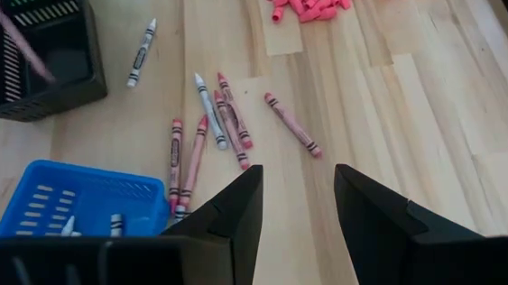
Prompt: What depth does the camera see the magenta crayon near column 282, row 114 at? Give it in cm. Tell me briefly.
Response: 29.9 cm, roughly.

Prompt: In the gripper's own coordinates, how far up or down is the black basket near column 50, row 13 from its approach axis? Give it in cm. Tell me briefly.
Response: The black basket near column 50, row 13 is 5.9 cm up.

Prompt: The blue basket near column 62, row 190: lateral and vertical shift needed to align the TCP? Give it in cm. Tell me briefly.
Response: The move is 19.5 cm to the left and 8.8 cm down.

Prompt: Lateral offset, tool tip to the black basket near column 50, row 13? Give it in cm. Tell me briefly.
Response: 27.3 cm to the left or so.

Prompt: Tell me how much farther the gripper must advance to line up with the blue basket near column 62, row 190. Give it in cm. Tell me briefly.
Response: It's 12.2 cm.

Prompt: Along the viewing direction, how far away is the black basket near column 50, row 13? Give it in cm. Tell me briefly.
Response: Roughly 34.2 cm.

